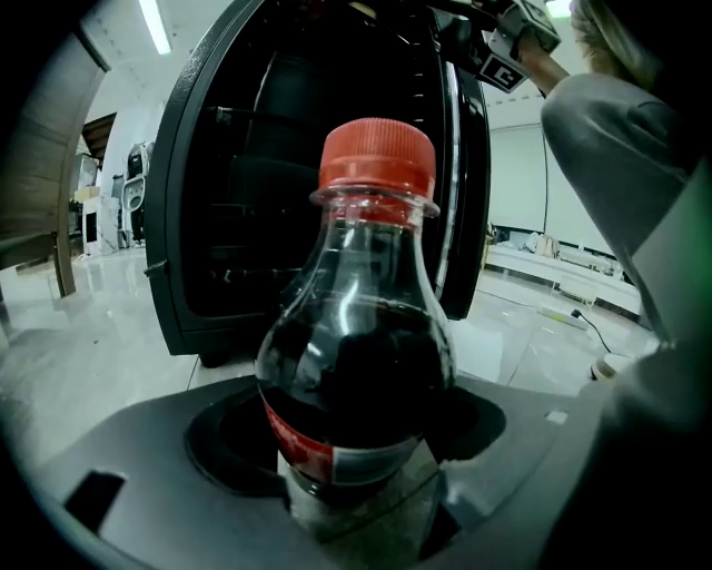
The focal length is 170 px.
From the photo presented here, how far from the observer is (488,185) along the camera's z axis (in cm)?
20.9

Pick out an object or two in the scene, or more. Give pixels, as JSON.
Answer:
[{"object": "red cap", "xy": [377, 157]}, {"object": "fridge", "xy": [279, 190]}]

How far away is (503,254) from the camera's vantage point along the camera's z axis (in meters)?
2.44
